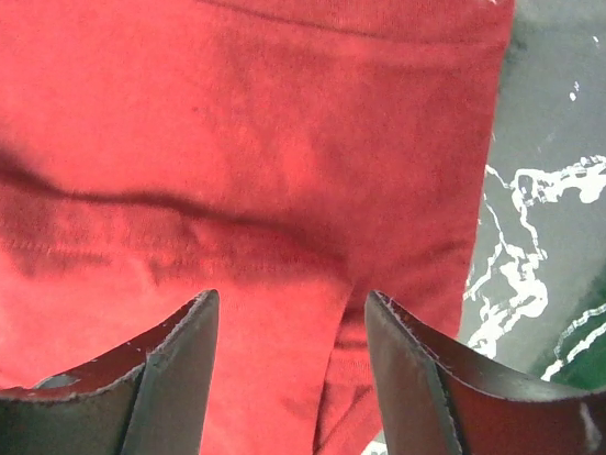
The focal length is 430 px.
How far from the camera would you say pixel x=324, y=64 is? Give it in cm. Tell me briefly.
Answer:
I'd estimate 15.7 cm.
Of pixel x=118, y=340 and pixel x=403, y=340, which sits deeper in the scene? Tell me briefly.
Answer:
Pixel x=118, y=340 is farther.
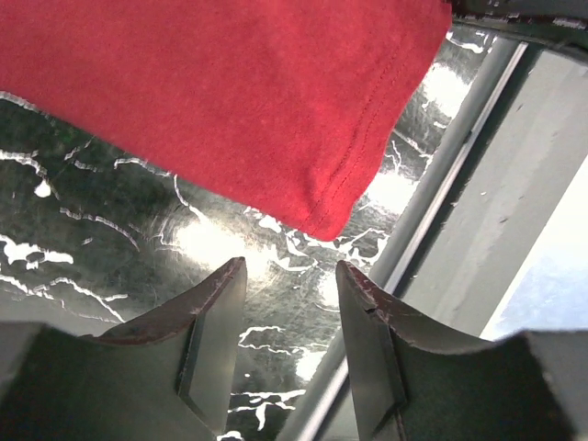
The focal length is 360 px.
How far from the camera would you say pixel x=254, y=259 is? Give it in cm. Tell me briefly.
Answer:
I'd estimate 21.3 cm.
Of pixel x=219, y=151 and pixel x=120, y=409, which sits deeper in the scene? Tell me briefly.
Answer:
Pixel x=219, y=151 is farther.
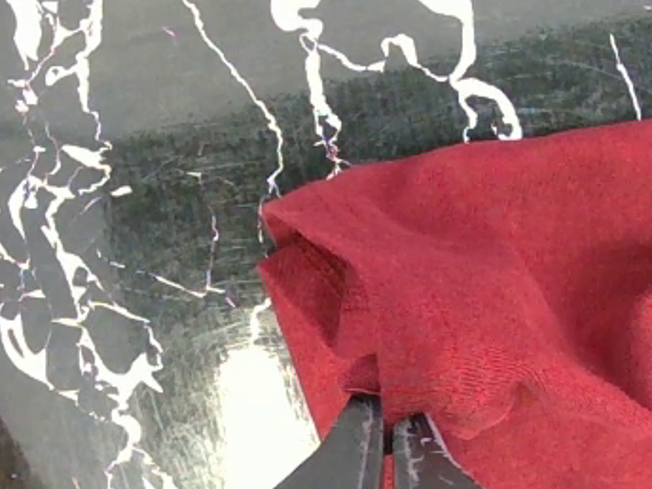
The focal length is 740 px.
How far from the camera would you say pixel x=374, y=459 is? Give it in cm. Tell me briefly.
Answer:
I'd estimate 10.6 cm.
